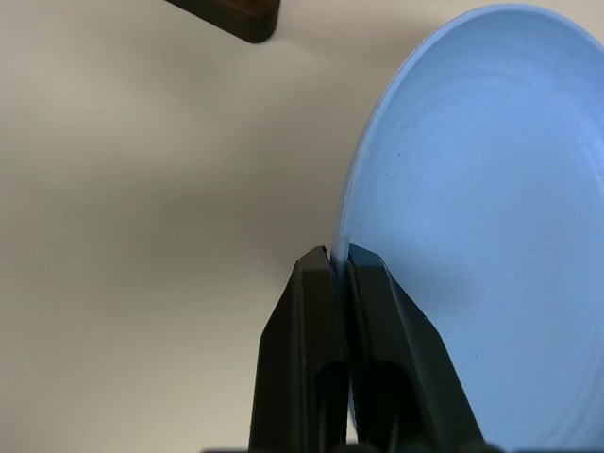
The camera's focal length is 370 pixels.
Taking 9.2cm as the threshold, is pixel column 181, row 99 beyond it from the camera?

yes

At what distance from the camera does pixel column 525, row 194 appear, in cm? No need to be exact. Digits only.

15

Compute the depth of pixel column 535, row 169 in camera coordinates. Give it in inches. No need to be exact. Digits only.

6

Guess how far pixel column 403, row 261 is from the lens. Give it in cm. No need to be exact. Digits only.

12

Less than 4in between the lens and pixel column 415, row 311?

yes

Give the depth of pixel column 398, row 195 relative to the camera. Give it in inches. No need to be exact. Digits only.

5

